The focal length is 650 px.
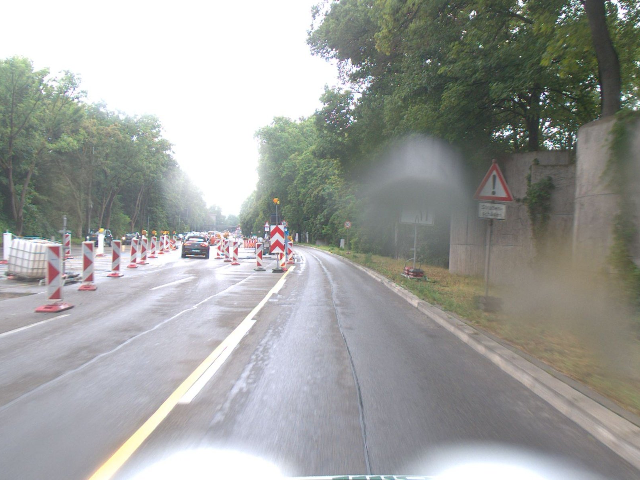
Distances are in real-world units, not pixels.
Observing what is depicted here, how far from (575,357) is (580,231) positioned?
701 centimetres

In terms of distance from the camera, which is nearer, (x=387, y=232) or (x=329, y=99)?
(x=329, y=99)

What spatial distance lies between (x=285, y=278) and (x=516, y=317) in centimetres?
1455

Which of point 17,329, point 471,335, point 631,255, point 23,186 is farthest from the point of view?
point 23,186

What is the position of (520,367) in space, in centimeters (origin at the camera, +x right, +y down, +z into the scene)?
(228, 139, 729)

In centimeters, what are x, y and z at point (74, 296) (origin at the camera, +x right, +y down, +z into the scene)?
(-591, 129, 1588)

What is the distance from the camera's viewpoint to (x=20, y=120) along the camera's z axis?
2306 inches

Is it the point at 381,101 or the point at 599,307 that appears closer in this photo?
the point at 599,307

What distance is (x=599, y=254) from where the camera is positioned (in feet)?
41.7

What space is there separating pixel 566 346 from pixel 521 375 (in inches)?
46.1

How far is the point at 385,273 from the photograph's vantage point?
2663cm

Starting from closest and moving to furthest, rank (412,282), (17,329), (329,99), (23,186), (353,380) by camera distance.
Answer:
(353,380) → (17,329) → (412,282) → (329,99) → (23,186)

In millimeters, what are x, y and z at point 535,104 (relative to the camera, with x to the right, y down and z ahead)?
(7958, -4775, 23563)

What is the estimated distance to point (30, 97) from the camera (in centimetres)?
6026

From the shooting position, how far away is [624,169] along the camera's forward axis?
1227 cm

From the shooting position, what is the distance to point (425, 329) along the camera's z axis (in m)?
11.1

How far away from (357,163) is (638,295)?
39651mm

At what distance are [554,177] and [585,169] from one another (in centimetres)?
664

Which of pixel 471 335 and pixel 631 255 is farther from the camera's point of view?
pixel 631 255

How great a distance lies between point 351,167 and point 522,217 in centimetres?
2723

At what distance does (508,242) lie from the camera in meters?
21.8

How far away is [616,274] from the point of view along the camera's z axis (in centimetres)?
1209

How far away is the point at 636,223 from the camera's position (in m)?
12.1
